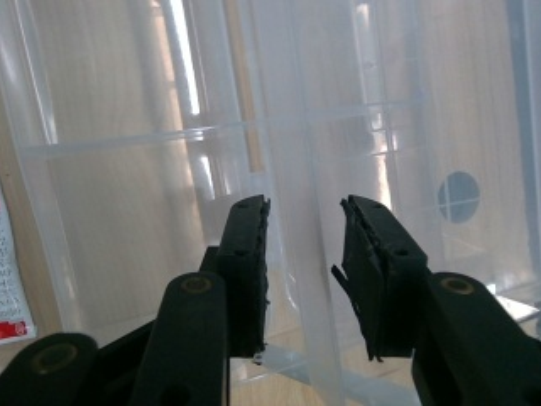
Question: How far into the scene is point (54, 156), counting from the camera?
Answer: about 24.5 centimetres

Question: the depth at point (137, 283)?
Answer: about 26.6 centimetres

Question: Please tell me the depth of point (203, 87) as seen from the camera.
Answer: about 27.3 centimetres

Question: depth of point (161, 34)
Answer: about 26.2 centimetres

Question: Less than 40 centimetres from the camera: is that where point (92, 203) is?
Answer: yes

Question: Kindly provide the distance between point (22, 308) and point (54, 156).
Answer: about 10.0 centimetres

